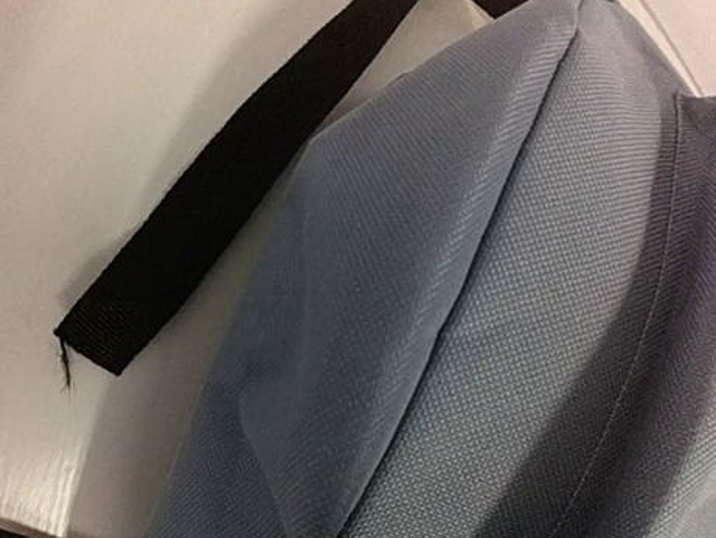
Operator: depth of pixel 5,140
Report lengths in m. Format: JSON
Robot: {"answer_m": 0.130}
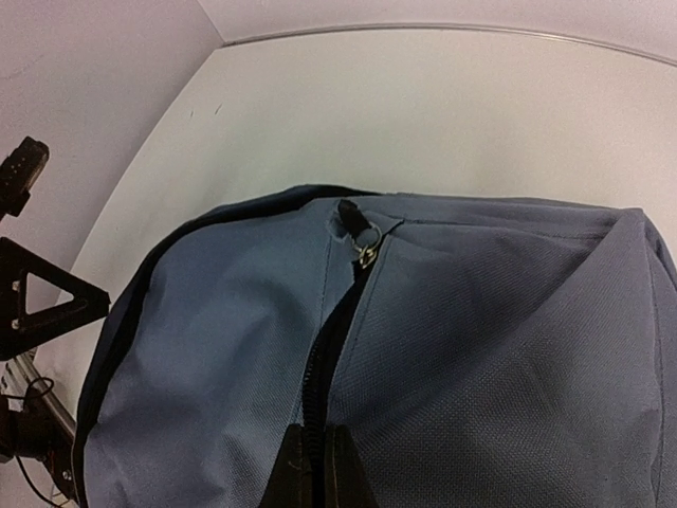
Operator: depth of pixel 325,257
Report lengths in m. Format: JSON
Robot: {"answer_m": 0.216}
